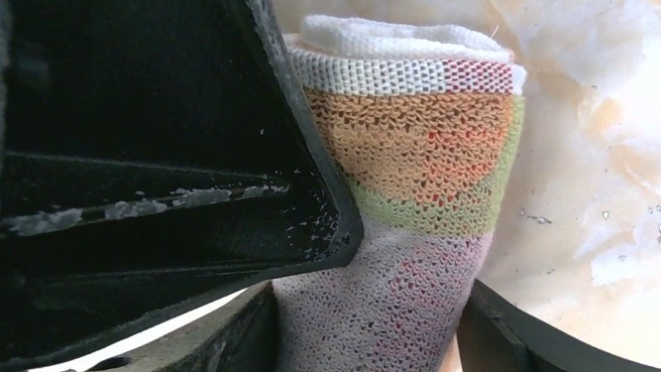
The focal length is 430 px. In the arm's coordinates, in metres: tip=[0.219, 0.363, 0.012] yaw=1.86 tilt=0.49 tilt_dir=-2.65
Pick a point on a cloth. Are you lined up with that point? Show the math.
Cloth: at (412, 88)
Spot straight below the gripper: (371, 280)
Gap right in the picture: about 0.013 m
Gap up in the picture: about 0.067 m
Picture right, in the arm's axes = (cos(yaw), sin(yaw)) = (cos(1.86), sin(1.86)) = (-0.285, 0.958)
Picture up, in the arm's axes = (-sin(yaw), cos(yaw)) = (-0.958, -0.285)
Move = gap right * picture right + gap up * picture up = 0.013 * (-0.285, 0.958) + 0.067 * (-0.958, -0.285) = (-0.068, -0.007) m
New position = tip + move = (0.219, 0.363) + (-0.068, -0.007) = (0.151, 0.356) m
Length of the move = sqrt((-0.068)^2 + (-0.007)^2) = 0.068 m
Lined up (within 0.02 m)? 0.068 >= 0.02, so no
